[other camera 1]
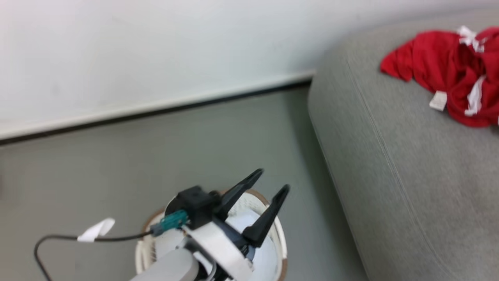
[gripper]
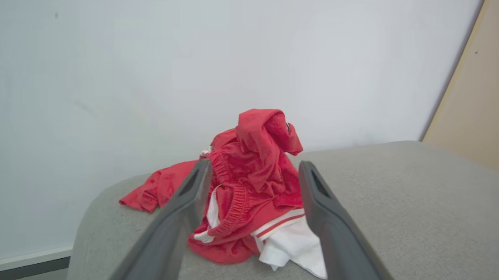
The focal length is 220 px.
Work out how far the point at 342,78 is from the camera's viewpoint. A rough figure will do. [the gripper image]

27 inches

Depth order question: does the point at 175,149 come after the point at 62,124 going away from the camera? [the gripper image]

yep

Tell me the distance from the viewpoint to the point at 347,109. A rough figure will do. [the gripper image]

29 inches

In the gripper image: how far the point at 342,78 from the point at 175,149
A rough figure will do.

21 inches

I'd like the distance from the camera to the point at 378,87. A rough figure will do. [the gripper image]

30 inches

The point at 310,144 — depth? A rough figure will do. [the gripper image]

29 inches

